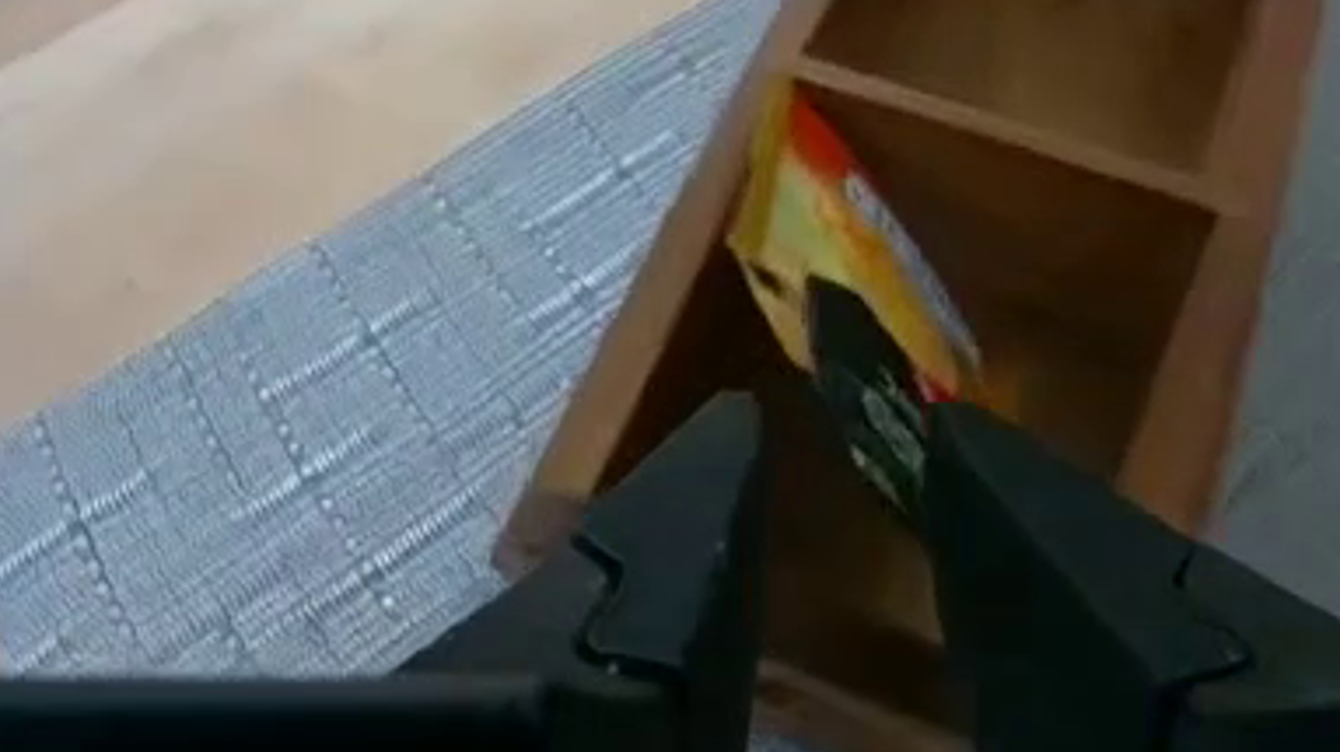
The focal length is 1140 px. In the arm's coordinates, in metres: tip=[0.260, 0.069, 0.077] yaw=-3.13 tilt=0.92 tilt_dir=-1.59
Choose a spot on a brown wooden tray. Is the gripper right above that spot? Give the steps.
Brown wooden tray: at (1044, 33)
Going straight down, the gripper lands at: (810, 655)
Error right in the picture ≈ 0.047 m
Error up in the picture ≈ 0.112 m
Picture right, in the arm's axes = (cos(yaw), sin(yaw)) = (cos(-3.13), sin(-3.13)) = (-1.000, -0.012)
Picture up, in the arm's axes = (-sin(yaw), cos(yaw)) = (0.012, -1.000)
Move = error right · picture right + error up · picture up = 0.047 · (-1.000, -0.012) + 0.112 · (0.012, -1.000) = (-0.046, -0.113) m
New position = tip + move = (0.260, 0.069) + (-0.046, -0.113) = (0.214, -0.044) m
Length of the move = √((-0.046)² + (-0.113)²) = 0.122 m
Lined up (within 0.02 m)? 0.122 ≥ 0.02, so no
